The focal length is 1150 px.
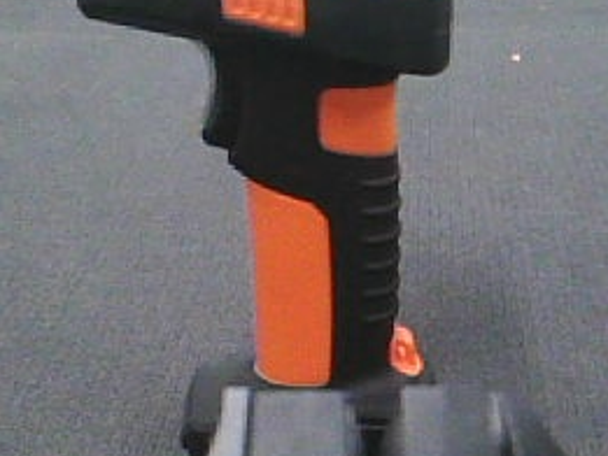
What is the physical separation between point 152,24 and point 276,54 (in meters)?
0.032

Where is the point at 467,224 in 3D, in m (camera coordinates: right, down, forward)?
(0.072, -0.002, 0.510)

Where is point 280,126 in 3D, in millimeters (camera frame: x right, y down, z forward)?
(-7, -28, 312)

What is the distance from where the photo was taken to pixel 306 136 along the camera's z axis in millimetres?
312

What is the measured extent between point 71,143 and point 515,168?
0.779ft

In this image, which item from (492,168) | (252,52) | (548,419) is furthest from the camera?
(492,168)

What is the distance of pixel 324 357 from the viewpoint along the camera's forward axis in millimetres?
348

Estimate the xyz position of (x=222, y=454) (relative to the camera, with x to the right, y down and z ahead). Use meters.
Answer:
(-0.007, 0.020, 0.106)

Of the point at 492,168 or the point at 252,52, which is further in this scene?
the point at 492,168

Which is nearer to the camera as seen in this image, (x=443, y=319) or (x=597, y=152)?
(x=443, y=319)

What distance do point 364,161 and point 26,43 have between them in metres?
0.530

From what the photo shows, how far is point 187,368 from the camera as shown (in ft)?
1.366

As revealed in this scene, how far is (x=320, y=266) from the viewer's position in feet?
1.094

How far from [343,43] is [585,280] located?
0.213 metres

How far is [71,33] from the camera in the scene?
0.805m

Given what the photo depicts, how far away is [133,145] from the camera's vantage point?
61.5 cm

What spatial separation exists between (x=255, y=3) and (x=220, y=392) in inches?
5.35

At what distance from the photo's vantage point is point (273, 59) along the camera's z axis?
29.7cm

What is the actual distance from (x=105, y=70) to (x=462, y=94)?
0.227 m

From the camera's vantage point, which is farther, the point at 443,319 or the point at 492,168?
the point at 492,168

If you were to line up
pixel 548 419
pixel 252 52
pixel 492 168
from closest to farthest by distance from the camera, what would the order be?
1. pixel 252 52
2. pixel 548 419
3. pixel 492 168

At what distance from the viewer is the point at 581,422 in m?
0.377

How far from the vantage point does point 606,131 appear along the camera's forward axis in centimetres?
59.6
